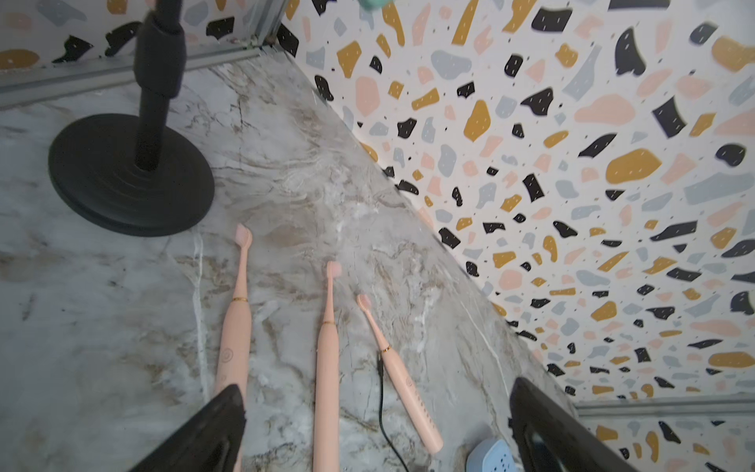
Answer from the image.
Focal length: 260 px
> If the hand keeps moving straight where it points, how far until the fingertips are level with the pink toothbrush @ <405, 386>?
Around 166 millimeters to go.
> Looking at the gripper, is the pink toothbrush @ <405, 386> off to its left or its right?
The answer is right.
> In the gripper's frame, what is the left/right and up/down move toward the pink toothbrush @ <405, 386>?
You'd move 42 millimeters right and 217 millimeters down.
